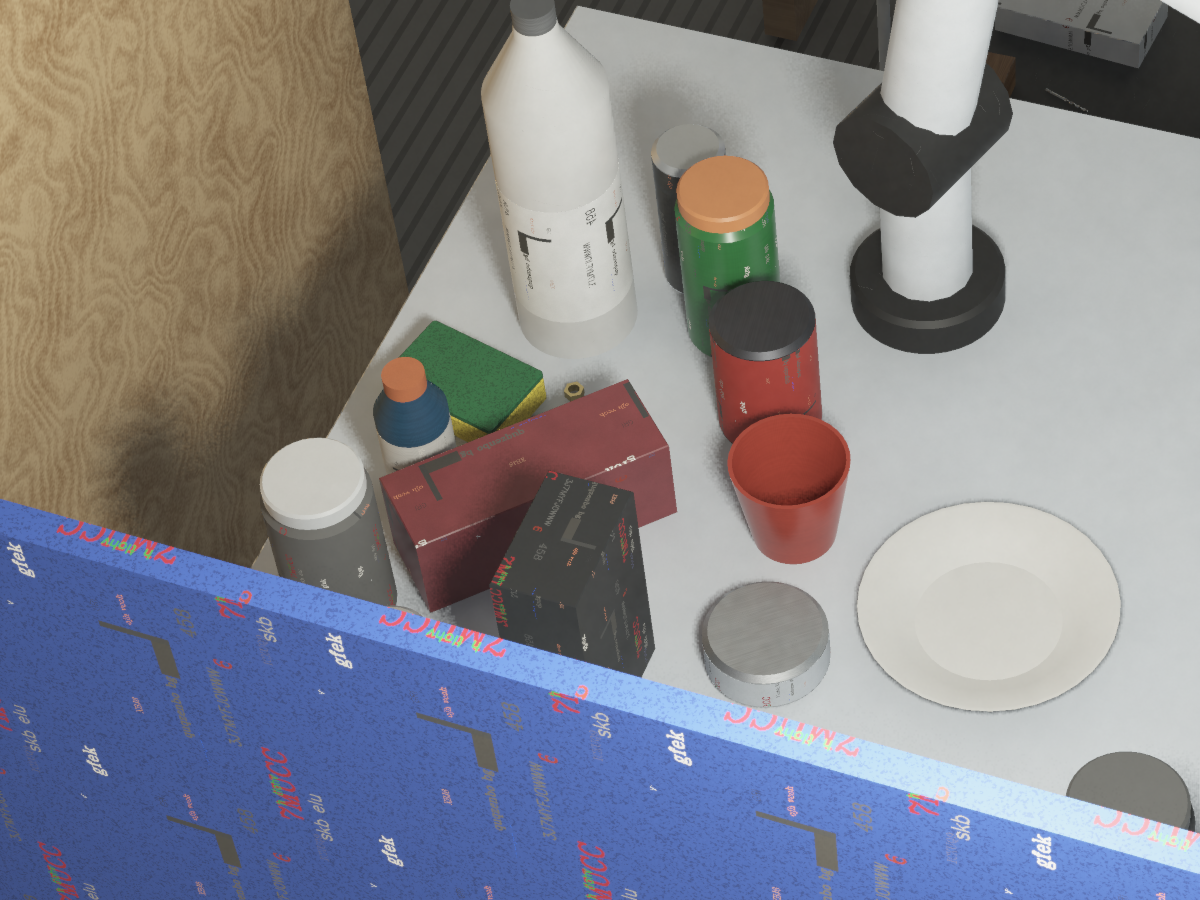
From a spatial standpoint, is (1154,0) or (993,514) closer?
(993,514)

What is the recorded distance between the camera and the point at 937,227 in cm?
237.6

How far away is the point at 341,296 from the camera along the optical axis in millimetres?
2978

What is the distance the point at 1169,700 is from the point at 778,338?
36.1cm

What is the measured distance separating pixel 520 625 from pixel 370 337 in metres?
0.942

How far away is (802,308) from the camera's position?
233.9 cm

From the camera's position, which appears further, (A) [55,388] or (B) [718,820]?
(A) [55,388]

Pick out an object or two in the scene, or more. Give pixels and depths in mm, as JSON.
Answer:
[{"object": "bottle", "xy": [559, 187], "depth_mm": 2339}, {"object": "can", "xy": [766, 644], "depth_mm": 2252}]

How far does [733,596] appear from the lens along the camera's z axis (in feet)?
7.482

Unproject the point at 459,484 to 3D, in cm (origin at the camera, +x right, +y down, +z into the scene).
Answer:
(-9.6, 2.4, 231.5)

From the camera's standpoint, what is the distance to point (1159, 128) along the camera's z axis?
3.684m

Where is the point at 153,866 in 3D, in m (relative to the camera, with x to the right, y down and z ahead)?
(-0.249, 0.232, 1.888)

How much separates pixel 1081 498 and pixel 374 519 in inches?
19.37

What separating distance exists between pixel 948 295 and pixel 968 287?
0.67 inches

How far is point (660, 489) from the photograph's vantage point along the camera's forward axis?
234.9cm

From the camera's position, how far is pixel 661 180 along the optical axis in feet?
7.933

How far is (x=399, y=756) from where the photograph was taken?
66.29 inches

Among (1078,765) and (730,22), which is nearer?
(1078,765)
